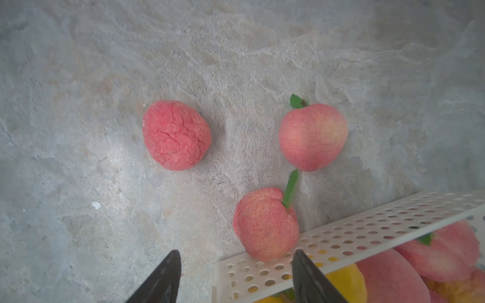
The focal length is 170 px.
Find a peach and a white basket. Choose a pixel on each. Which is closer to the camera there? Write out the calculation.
Peach: pixel (265, 226), depth ≈ 15.3 cm
White basket: pixel (367, 228), depth ≈ 17.5 cm
Depths: 15.3 < 17.5
Closer: peach
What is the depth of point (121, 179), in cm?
19.2
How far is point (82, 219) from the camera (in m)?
0.183
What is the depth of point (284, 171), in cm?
22.6
